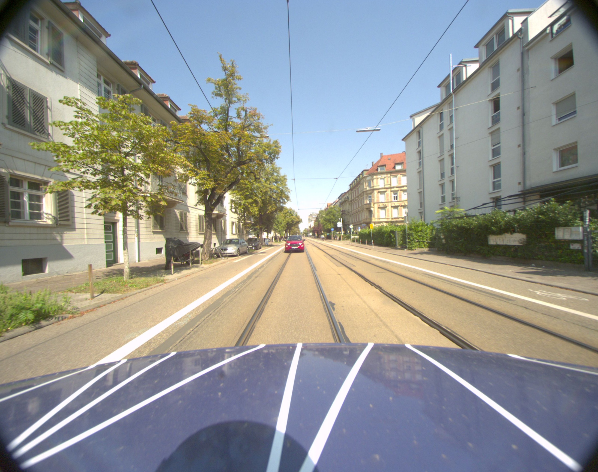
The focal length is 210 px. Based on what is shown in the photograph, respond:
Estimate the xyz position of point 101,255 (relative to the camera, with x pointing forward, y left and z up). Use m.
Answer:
(10.38, 9.83, -0.82)

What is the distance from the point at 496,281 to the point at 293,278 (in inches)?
301

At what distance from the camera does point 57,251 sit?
8534 mm

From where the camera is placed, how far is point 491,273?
8830mm

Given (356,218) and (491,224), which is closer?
(491,224)

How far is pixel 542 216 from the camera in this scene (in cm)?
837

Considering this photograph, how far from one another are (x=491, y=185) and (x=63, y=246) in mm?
27650

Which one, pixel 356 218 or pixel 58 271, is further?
pixel 356 218

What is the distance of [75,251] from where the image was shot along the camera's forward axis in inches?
362

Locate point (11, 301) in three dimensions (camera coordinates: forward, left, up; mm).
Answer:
(4116, 5655, -1236)

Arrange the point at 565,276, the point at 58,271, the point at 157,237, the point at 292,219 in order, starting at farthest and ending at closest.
the point at 292,219 > the point at 157,237 > the point at 58,271 > the point at 565,276

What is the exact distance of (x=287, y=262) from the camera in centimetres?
1314

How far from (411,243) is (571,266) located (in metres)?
11.2

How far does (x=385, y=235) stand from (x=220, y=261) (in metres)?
18.6

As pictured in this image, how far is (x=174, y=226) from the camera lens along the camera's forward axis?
16924 mm

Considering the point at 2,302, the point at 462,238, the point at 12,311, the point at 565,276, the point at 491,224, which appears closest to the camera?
the point at 2,302

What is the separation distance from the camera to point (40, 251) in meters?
7.97

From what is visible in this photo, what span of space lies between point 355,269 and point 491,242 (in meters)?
7.54

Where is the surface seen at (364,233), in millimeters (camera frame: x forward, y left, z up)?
(32919, -10065, 812)

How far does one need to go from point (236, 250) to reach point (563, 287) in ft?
53.8

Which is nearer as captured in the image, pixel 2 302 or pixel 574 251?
pixel 2 302

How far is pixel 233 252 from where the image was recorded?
16137 mm

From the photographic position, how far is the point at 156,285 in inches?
290
